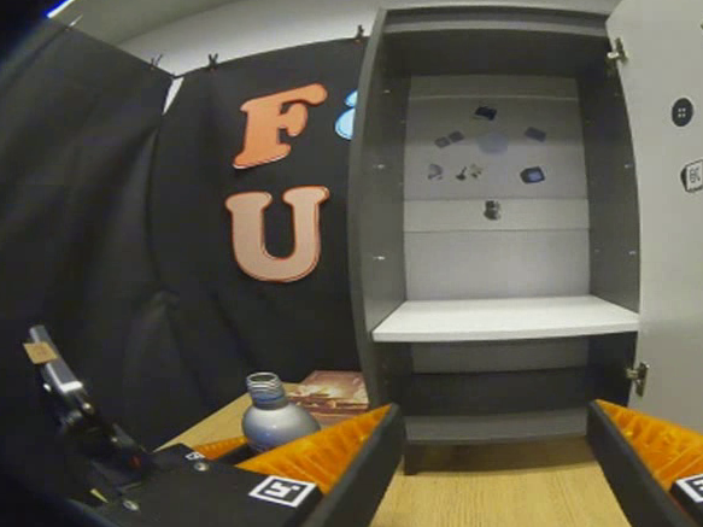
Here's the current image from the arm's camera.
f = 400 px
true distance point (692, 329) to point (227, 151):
123.7 cm
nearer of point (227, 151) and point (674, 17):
Point (674, 17)
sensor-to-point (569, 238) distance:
69.8 cm
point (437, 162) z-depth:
77.3 cm
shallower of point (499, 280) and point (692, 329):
Point (692, 329)
